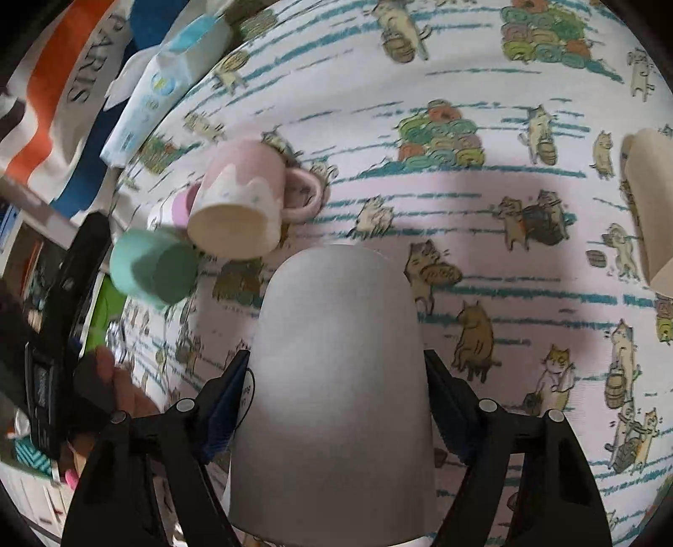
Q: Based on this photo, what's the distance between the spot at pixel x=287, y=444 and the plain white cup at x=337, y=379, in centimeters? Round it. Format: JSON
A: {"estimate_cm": 3}
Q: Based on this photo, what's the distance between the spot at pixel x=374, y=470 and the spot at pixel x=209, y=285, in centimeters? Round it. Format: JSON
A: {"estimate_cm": 26}
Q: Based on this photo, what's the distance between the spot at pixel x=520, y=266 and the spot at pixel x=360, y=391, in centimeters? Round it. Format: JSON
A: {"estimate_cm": 13}
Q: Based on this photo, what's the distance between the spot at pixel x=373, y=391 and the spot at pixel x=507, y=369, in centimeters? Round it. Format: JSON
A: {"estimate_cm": 9}
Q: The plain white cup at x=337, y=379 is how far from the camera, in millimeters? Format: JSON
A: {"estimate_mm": 79}
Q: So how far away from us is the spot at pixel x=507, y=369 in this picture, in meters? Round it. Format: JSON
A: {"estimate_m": 0.11}
